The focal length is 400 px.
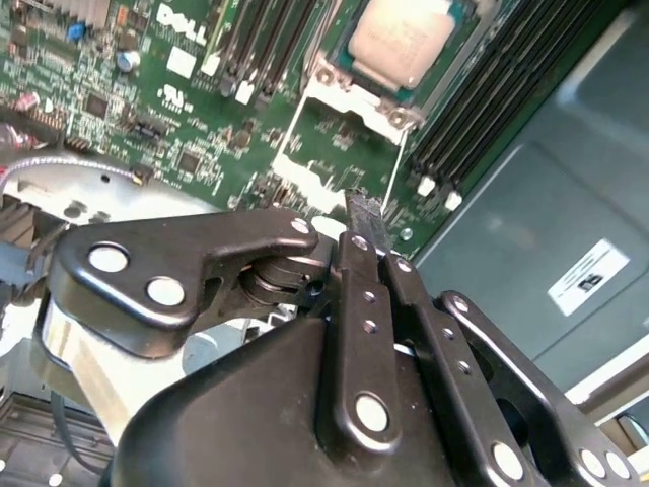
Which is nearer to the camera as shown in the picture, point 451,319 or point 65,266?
point 65,266

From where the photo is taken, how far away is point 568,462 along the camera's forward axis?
7.9cm

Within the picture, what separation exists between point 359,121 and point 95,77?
14.9 cm

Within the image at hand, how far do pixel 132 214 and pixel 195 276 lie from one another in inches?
9.35

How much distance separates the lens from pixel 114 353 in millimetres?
68

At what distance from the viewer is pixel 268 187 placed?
0.255m

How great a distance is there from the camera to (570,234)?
17.3 cm

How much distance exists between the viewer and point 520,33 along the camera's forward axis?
20.5 cm

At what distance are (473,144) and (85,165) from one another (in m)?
0.248

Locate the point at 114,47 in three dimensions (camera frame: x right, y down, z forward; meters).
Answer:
(-0.111, -0.103, 0.211)

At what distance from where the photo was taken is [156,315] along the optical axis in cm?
6.5

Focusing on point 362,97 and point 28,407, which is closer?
point 362,97

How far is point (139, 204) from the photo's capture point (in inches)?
11.01

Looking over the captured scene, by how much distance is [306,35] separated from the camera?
0.678ft

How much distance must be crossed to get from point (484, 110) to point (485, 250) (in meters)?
0.079

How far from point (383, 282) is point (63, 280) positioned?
0.082m

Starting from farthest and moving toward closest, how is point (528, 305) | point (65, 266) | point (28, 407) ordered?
point (28, 407) > point (528, 305) > point (65, 266)

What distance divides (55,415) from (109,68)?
185 mm

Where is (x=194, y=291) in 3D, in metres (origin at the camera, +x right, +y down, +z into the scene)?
(-0.024, 0.009, 0.073)

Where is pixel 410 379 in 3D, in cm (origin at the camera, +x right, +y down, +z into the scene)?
(1.9, 3.0, 8.6)

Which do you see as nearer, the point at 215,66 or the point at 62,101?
the point at 215,66

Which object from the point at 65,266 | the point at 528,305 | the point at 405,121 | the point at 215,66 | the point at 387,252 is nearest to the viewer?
the point at 65,266

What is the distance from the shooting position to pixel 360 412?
6.2cm
